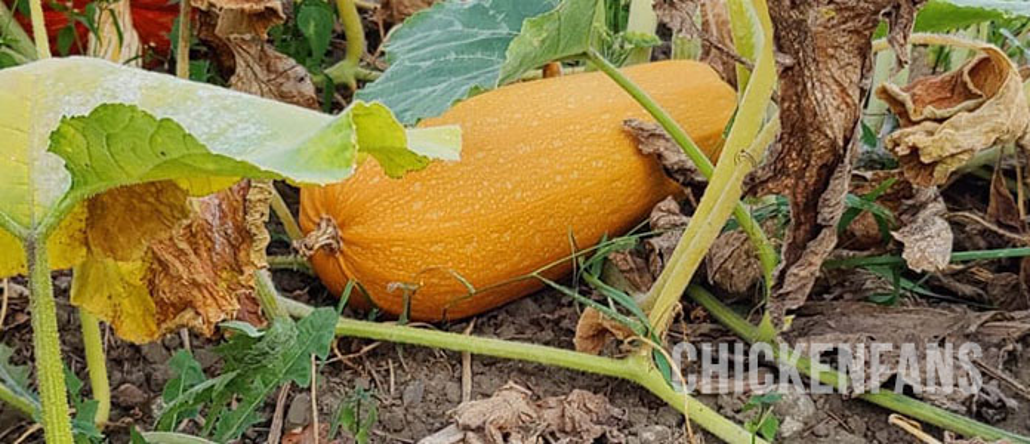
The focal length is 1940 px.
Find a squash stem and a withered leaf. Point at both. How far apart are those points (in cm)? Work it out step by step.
Squash stem: at (696, 159), depth ≈ 127.6 cm
Withered leaf: at (165, 259), depth ≈ 112.3 cm
Offset in the image plane ≈ 32.8 cm
Depth offset = 127.6 - 112.3 = 15.3 cm
Total distance = sqrt(offset in the image plane^2 + depth offset^2) = sqrt(32.8^2 + 15.3^2) = 36.2 cm
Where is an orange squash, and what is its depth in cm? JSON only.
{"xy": [511, 191], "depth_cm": 133.4}
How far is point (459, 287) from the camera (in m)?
1.328
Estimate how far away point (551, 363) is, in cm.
126.1
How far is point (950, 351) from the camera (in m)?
1.285
